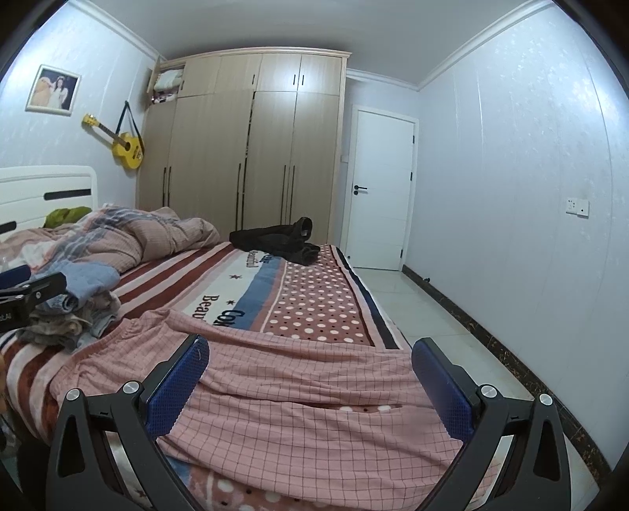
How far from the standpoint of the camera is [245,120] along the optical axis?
1.942 metres

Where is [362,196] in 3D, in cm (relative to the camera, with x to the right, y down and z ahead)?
(64.6, -85.4, 277.0)

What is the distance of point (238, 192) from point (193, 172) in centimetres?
52.7

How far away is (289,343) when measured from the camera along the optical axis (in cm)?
48.0

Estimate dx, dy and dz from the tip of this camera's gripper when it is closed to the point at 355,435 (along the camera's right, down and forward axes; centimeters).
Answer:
(6.3, 19.1, 13.8)

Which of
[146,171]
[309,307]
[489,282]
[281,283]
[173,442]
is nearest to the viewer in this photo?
[173,442]

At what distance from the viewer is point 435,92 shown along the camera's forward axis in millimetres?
1931

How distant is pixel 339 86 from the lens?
1.871 metres

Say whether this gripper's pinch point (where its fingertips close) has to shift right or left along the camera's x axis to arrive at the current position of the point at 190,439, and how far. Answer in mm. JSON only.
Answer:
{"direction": "left", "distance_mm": 153}

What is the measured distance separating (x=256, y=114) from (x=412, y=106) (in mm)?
2002

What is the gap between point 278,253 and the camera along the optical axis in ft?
3.994

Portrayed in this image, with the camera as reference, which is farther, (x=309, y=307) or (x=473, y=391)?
(x=309, y=307)

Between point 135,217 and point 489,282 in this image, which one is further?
point 489,282

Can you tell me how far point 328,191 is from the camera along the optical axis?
86.40 inches

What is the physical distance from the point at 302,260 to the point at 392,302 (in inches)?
50.61

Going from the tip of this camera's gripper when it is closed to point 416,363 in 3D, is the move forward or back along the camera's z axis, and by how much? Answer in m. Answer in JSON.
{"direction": "back", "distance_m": 0.030}

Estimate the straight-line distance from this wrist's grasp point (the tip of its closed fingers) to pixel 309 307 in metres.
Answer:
0.564

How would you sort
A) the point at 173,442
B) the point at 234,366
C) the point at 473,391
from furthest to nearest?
the point at 234,366, the point at 173,442, the point at 473,391

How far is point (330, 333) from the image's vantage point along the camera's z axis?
551 millimetres

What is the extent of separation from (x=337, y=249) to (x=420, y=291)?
4.749 ft

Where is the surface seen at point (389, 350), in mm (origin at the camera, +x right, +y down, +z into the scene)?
(171, 175, 473)

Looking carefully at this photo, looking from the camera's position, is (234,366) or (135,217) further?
(135,217)

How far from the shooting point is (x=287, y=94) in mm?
1884

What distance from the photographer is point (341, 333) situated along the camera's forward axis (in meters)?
0.550

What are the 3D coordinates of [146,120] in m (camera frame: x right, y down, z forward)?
(-1.778, -1.621, 1.842)

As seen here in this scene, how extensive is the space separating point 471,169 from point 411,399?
205.9cm

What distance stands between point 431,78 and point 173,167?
307.8 centimetres
